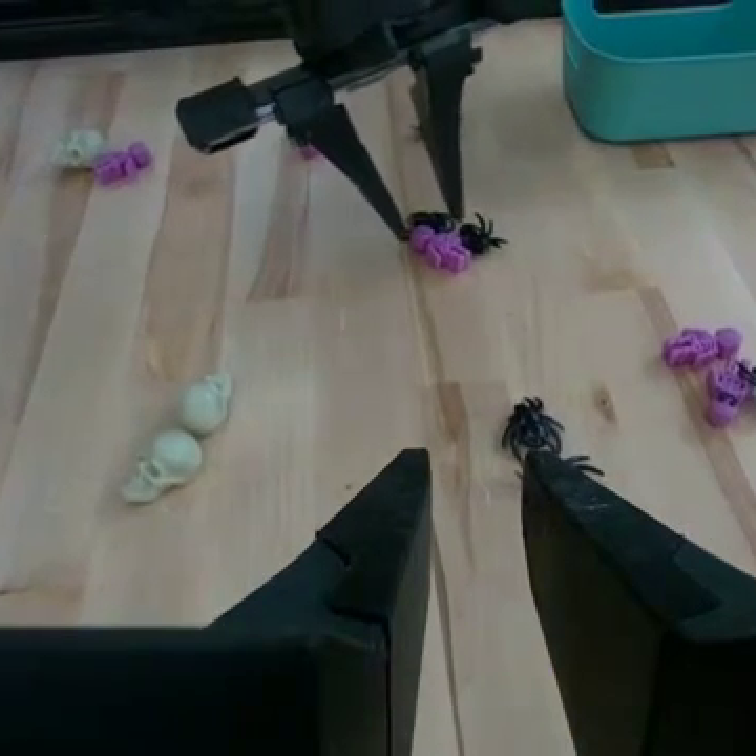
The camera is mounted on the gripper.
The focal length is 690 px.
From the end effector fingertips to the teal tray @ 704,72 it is 36.1 cm.
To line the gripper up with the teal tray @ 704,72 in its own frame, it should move 14.4 cm right and 8.0 cm up.
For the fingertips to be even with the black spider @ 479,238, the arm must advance 27.1 cm.
